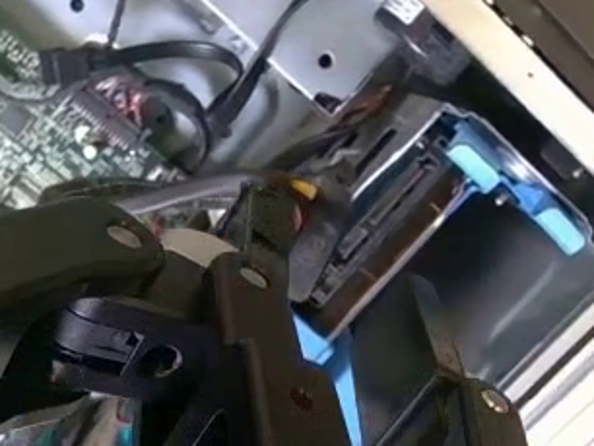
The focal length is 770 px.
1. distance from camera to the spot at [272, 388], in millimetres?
88 millimetres
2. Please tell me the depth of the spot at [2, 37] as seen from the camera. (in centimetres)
33.1 centimetres
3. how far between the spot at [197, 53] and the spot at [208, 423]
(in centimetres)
25.4 centimetres
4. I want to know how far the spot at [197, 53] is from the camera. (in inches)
12.9 inches
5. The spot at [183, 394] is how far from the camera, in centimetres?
10.5 centimetres
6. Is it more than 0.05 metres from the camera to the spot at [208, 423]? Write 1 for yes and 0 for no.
1
